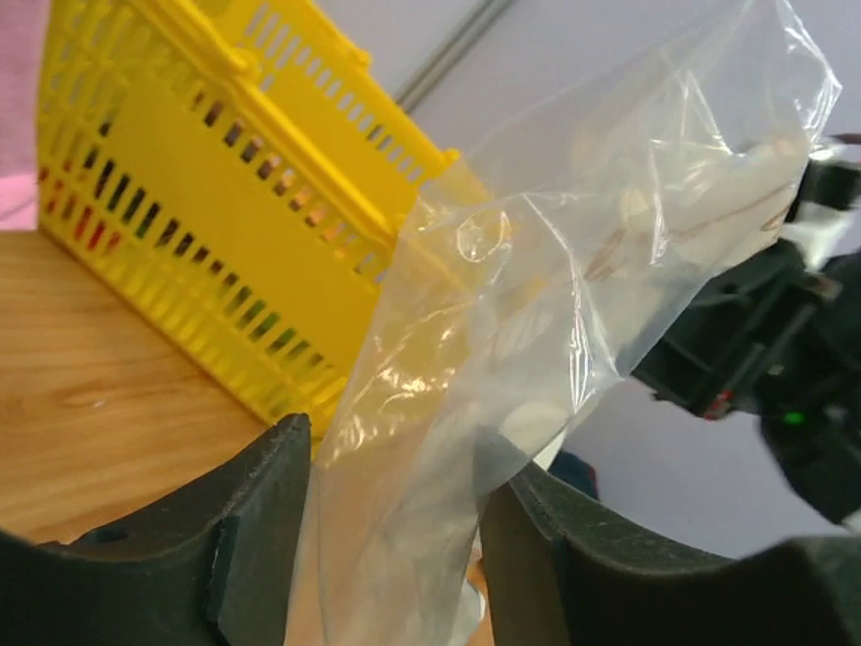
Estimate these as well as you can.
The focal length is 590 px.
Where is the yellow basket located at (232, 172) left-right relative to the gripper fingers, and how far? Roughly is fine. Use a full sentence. The left/right displacement of the yellow basket relative to the tool tip is 12 cm to the left.
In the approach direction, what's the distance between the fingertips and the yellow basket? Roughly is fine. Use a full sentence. Measured along the approach axis, the fingertips are short of the yellow basket by 28 cm.
